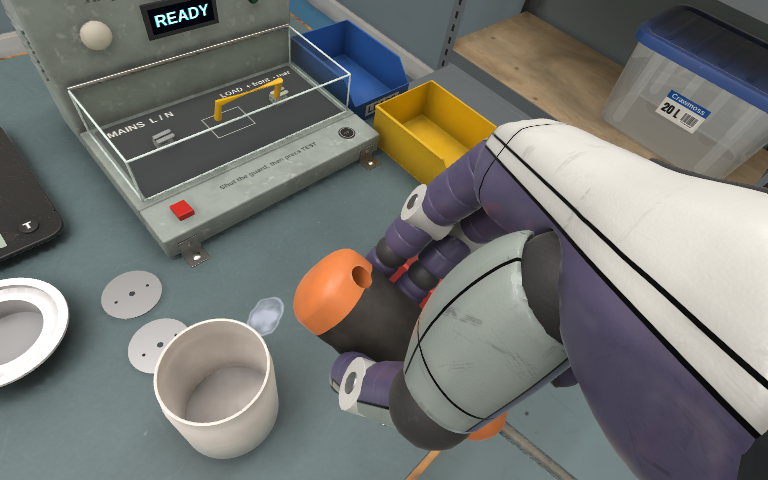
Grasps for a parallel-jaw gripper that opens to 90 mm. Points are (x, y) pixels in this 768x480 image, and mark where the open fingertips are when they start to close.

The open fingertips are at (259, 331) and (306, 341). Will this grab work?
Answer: No

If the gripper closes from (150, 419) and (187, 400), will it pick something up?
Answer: Yes

